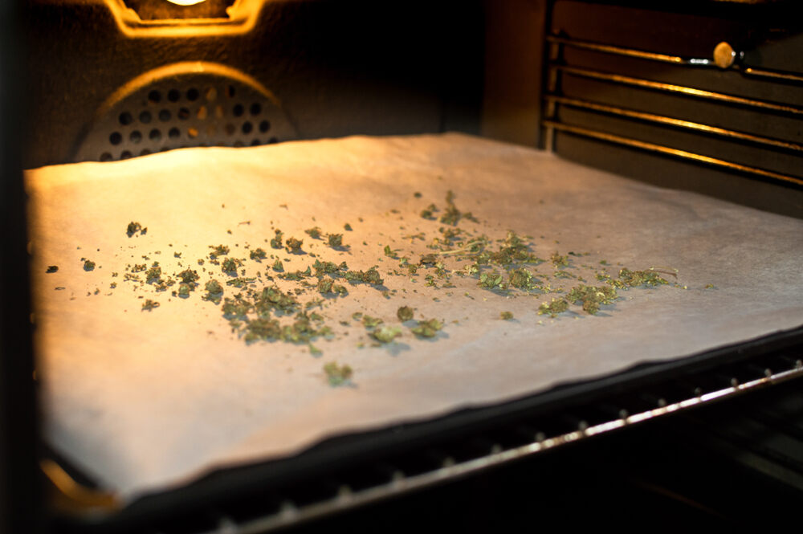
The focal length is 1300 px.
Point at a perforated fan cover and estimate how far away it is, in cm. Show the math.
Pixel: (184, 115)
Endpoints: (87, 128), (279, 103)
Apparent size = sqrt((279 - 87)^2 + (128 - 103)^2) = 194 px
True size ≈ 18.0 cm
Distance from the camera = focal length * true size / apparent size = 1300 * 18.0 / 194 = 120.6 cm
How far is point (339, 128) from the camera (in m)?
1.334
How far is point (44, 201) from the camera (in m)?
1.090
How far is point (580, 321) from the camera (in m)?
0.945
